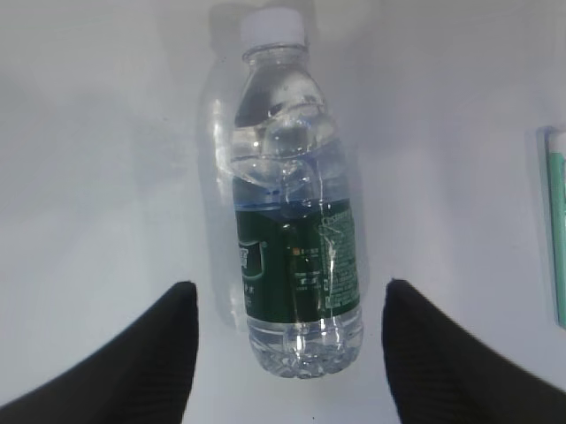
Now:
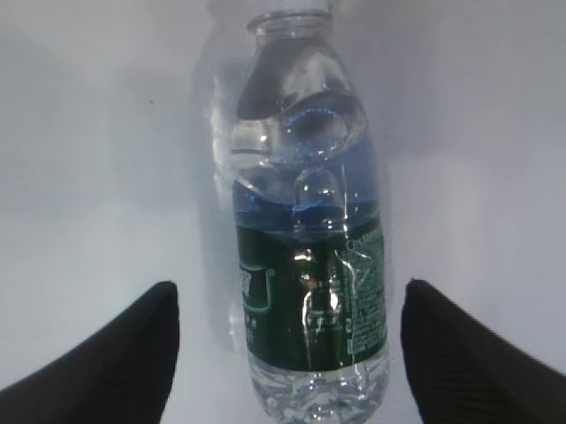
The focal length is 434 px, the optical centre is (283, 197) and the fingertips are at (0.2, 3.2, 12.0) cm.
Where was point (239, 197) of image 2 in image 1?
[237, 187]
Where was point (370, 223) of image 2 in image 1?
[340, 205]
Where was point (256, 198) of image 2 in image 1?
[251, 186]
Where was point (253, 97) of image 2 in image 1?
[247, 109]
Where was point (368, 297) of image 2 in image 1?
[341, 263]
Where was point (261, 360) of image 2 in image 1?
[257, 319]
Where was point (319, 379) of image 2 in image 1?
[304, 328]
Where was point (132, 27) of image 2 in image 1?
[150, 60]
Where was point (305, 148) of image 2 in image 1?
[288, 146]
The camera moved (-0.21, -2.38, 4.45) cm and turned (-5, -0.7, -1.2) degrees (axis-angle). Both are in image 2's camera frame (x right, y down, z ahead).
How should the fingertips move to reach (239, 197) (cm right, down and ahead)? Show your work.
Match in image 1: (237, 187)
Lens distortion: small
Without the rotation = (237, 187) rotated by (5, 0.7, 1.2) degrees = (243, 148)
Disparity in y = 148 - 197 = -49 px
Pixels from centre = 148 - 197 = -49 px
Depth = (focal length × move down - pixels from centre × move ahead) / disparity = (434 × (-2.38) - (-49) × 4.45) / (-49) = (-1032.92 - (-218.05)) / (-49) = -814.87 / (-49) = 16.6 cm
Right of the camera = (x - centre x) × depth / focal length = (239 - 283) × 16.6 / 434 = -1.7 cm
Down from the camera = (y - centre y) × depth / focal length = (197 - 197) × 16.6 / 434 = 0.0 cm
Offset = (right, down, depth) - fingertips = (-1.7, 0.0, 16.6) - (0.2, 3.2, 12.0) = (-1.9, -3.2, 4.6) cm
Would closing now pinch that exact spot? no
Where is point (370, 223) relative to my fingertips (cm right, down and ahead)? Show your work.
Match in image 1: (340, 205)
Lens distortion: small
Without the rotation = (340, 205) rotated by (5, 0.7, 1.2) degrees = (346, 168)
Disparity in y = 168 - 223 = -55 px
Pixels from centre = 168 - 197 = -29 px
Depth = (focal length × move down - pixels from centre × move ahead) / disparity = (434 × (-2.38) - (-29) × 4.45) / (-55) = (-1032.92 - (-129.05)) / (-55) = -903.87 / (-55) = 16.4 cm
Right of the camera = (x - centre x) × depth / focal length = (370 - 283) × 16.4 / 434 = 3.3 cm
Down from the camera = (y - centre y) × depth / focal length = (223 - 197) × 16.4 / 434 = 1.0 cm
Offset = (right, down, depth) - fingertips = (3.3, 1.0, 16.4) - (0.2, 3.2, 12.0) = (3.1, -2.2, 4.4) cm
Would closing now pinch that exact spot? no
